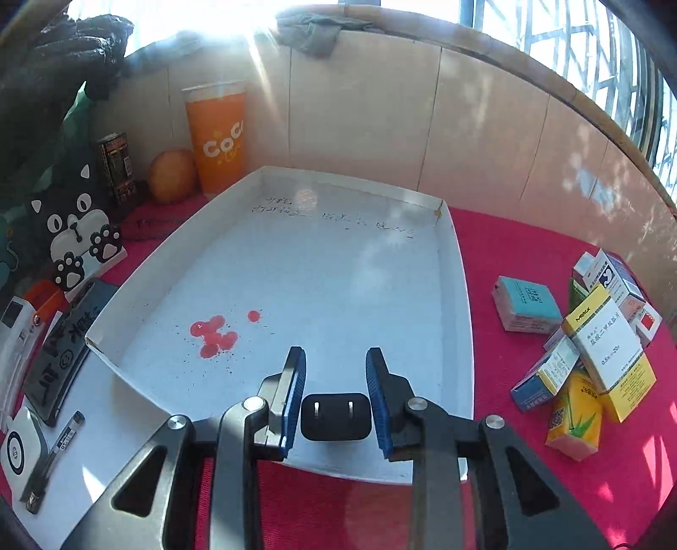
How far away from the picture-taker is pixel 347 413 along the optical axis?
96 millimetres

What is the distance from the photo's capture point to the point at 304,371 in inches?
4.47

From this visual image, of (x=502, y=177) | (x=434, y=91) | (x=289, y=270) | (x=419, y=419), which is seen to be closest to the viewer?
(x=419, y=419)

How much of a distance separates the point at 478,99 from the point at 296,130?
10.59 inches

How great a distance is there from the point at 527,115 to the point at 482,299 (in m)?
0.32

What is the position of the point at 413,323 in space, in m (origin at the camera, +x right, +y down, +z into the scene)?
(0.064, 0.030, 0.207)

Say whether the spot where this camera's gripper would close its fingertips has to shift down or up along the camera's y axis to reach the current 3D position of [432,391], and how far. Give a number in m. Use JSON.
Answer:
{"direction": "down", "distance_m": 0.039}

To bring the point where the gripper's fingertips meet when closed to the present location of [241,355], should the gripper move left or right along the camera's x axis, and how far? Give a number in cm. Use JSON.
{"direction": "left", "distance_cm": 6.7}

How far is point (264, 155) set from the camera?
34.2cm

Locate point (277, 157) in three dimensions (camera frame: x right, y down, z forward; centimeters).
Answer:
(-8.5, -19.1, 34.5)

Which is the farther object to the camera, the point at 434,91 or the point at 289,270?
the point at 434,91

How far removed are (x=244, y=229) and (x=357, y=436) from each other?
25.3 cm

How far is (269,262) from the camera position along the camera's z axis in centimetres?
24.5

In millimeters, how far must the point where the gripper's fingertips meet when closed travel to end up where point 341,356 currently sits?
53

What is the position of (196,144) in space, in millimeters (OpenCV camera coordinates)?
(-177, -182, 263)

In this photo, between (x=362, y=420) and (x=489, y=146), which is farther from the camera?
(x=489, y=146)

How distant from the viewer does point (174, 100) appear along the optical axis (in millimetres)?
264

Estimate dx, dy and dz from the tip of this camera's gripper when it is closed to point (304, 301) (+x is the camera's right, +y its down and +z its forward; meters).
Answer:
(-0.025, -0.022, 0.084)

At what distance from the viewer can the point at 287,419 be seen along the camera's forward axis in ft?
0.24

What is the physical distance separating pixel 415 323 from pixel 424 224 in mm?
165

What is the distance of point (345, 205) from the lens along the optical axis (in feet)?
1.09

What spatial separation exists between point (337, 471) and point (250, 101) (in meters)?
0.42

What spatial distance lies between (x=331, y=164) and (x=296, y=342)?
0.908 ft

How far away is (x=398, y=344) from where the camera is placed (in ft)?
0.63

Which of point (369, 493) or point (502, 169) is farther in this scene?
point (502, 169)

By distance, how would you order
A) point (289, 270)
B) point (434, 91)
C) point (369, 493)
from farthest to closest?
point (434, 91) → point (289, 270) → point (369, 493)

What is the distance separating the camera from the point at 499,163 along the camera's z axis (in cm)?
32.0
